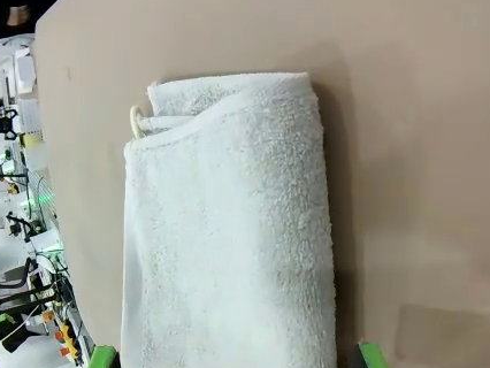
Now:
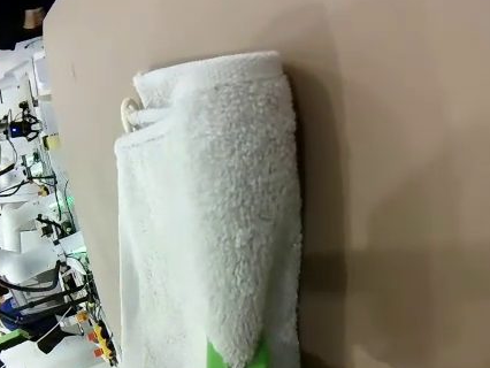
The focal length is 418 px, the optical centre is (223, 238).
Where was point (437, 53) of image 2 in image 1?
[399, 89]
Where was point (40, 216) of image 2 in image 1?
[10, 214]
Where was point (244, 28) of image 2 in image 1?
[248, 55]
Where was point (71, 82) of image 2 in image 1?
[65, 83]
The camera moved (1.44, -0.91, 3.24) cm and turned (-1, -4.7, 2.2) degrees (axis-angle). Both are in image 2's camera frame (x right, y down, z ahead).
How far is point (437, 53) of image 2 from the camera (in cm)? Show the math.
Same point in image 1: (399, 89)
Lens distortion: too large to triangulate
Estimated depth: about 7.9 cm
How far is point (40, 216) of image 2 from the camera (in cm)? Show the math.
Same point in image 1: (10, 214)
Lens distortion: too large to triangulate
Estimated depth: about 232.9 cm
